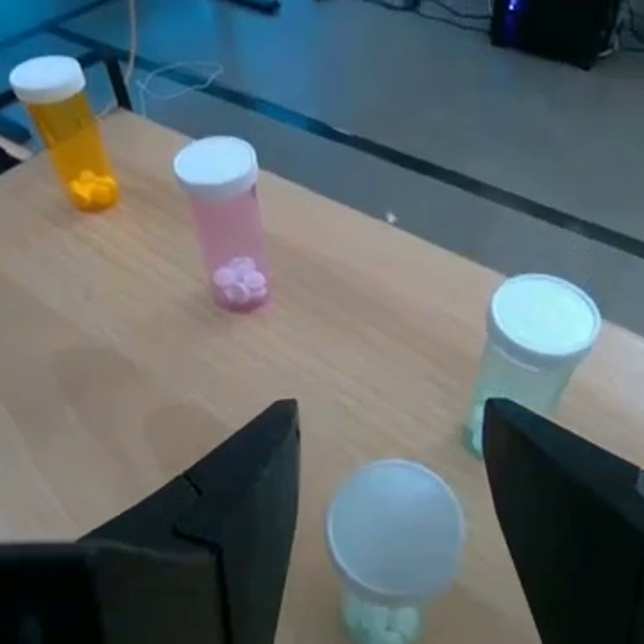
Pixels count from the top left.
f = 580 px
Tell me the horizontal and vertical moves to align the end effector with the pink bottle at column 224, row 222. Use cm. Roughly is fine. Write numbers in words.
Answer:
left: five centimetres, up: two centimetres
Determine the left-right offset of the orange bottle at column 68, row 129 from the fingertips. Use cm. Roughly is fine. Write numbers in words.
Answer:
left: thirteen centimetres
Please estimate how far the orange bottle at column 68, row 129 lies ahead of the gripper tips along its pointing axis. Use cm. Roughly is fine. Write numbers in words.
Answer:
fifteen centimetres
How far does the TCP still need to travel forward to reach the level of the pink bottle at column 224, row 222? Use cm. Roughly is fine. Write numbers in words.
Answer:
ten centimetres
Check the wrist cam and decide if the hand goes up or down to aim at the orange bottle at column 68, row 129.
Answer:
up
